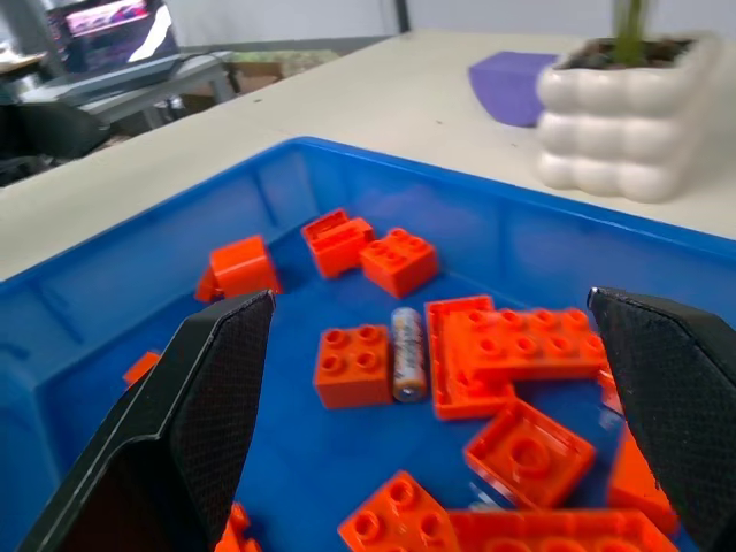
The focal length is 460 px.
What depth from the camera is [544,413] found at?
0.568ft

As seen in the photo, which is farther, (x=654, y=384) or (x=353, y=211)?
(x=353, y=211)

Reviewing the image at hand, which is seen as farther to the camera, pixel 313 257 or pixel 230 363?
pixel 313 257

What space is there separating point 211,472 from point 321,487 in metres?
0.112

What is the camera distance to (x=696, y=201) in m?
0.249

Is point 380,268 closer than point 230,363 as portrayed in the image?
No

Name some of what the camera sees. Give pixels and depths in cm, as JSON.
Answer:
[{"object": "battery", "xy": [404, 352], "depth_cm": 20.2}]

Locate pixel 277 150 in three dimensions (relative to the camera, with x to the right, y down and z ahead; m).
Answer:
(-0.060, -0.087, 0.313)

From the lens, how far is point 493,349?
18.1cm

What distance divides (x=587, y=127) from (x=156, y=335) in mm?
279

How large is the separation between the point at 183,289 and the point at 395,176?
153mm

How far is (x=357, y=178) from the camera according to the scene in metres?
0.280

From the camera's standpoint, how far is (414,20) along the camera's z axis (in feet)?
2.765

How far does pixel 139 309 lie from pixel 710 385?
0.927 ft

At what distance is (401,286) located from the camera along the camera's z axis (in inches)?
9.75

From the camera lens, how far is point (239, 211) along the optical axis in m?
0.310

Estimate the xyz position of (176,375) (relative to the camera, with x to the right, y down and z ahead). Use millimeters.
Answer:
(-27, 14, 65)

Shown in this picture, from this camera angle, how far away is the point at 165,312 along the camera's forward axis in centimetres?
28.4
